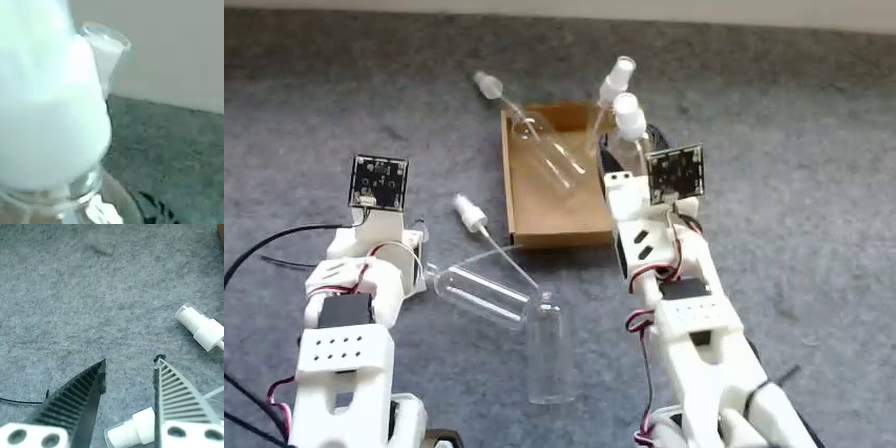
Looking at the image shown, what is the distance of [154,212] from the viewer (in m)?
0.109

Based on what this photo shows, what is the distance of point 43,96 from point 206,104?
343 millimetres

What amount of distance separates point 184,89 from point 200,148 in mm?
61

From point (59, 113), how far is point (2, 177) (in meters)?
0.017

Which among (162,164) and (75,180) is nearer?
(75,180)

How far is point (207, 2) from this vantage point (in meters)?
0.375

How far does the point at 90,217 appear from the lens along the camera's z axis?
0.328ft

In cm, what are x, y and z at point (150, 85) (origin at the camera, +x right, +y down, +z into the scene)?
(3.0, -2.1, 41.5)

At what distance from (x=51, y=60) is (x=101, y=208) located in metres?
0.034

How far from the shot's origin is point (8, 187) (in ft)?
0.313

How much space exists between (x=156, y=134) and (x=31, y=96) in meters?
0.296

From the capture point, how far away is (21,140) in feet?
0.288

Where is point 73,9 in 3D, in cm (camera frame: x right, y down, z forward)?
(-2.9, -7.7, 39.0)

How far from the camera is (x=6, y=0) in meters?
0.076

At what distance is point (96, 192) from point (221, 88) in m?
0.320

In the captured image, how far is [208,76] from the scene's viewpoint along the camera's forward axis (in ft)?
1.328

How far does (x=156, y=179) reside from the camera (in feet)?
1.104

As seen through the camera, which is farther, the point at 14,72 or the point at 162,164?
the point at 162,164

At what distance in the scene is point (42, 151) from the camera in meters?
0.090

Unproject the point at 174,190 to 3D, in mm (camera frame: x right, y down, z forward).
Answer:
(39, 49, 330)
